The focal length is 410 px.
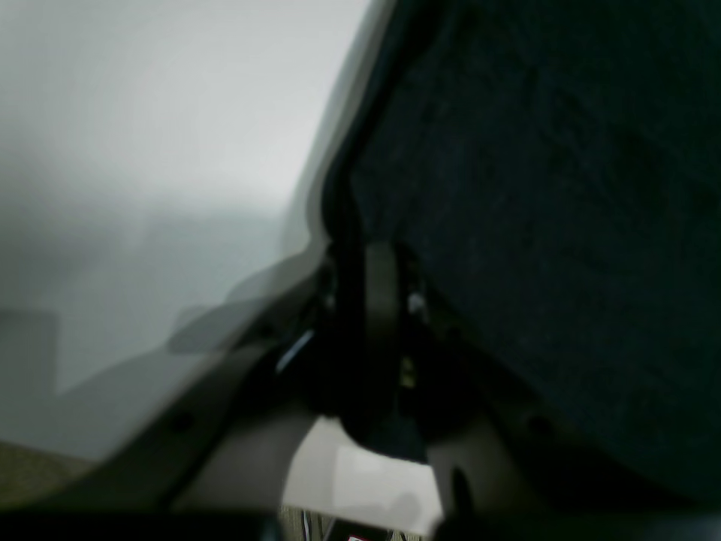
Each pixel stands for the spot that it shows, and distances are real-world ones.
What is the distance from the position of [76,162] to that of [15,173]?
1.4 cm

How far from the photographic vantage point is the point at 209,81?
106mm

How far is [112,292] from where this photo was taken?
105 millimetres

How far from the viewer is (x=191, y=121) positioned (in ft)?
0.346

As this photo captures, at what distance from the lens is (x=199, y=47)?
0.344 feet

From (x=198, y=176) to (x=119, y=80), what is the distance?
0.030 meters

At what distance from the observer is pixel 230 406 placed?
6.5 centimetres

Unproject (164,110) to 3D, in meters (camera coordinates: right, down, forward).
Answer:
(-0.050, -0.041, 0.104)

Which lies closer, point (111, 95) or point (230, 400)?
point (230, 400)

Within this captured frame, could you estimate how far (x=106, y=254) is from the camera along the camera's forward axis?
0.104m

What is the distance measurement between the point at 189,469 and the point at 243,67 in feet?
0.317

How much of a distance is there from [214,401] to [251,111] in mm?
77

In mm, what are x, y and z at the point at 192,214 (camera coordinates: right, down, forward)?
(-44, -15, 107)

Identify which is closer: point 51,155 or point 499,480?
point 499,480

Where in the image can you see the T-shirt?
(587, 225)

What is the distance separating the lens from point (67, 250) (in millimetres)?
103

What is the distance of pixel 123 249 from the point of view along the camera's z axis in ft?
0.344
